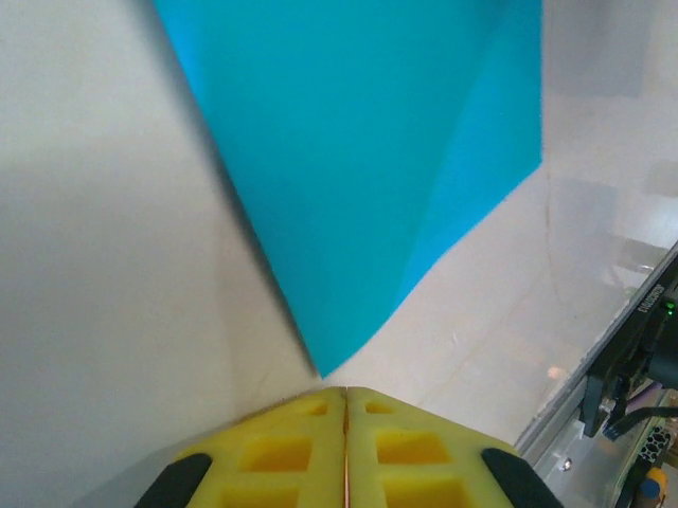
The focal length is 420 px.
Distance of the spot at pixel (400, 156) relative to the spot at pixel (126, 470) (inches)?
I'd say 3.0 inches.

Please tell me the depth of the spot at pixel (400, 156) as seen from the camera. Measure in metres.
0.088 metres, roughly.

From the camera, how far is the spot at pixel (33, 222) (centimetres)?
Roughly 5.0 centimetres.

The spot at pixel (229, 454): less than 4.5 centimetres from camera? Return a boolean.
False

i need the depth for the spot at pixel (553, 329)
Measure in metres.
Depth: 0.194 metres.

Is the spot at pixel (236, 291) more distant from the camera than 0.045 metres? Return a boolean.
True

